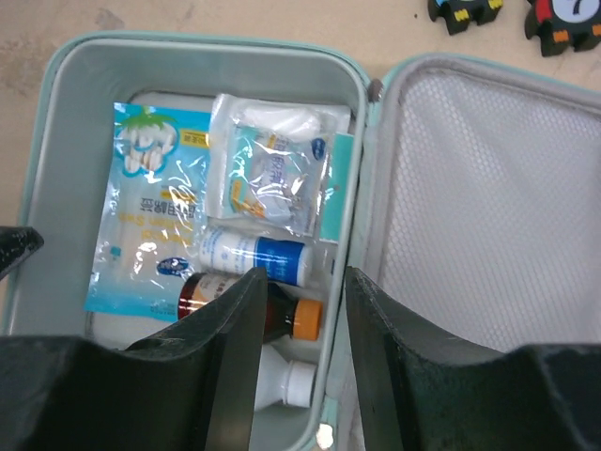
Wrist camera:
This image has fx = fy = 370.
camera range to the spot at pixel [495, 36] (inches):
11
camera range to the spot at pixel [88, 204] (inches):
12
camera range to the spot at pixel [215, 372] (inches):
3
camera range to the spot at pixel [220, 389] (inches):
3
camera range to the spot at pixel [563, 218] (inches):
9
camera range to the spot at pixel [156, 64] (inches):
10
